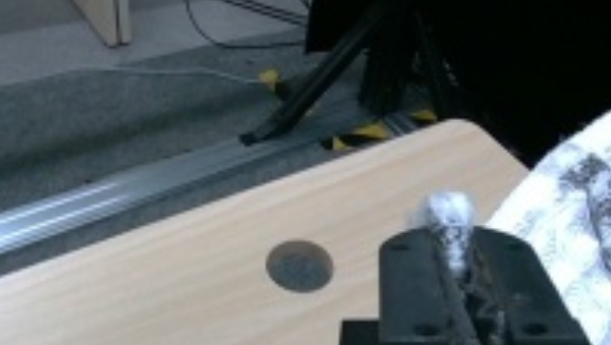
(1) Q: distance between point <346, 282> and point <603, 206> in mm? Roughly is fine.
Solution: 375 mm.
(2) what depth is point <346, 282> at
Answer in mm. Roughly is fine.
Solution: 470 mm.
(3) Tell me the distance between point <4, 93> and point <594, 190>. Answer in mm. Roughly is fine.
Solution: 1573 mm.
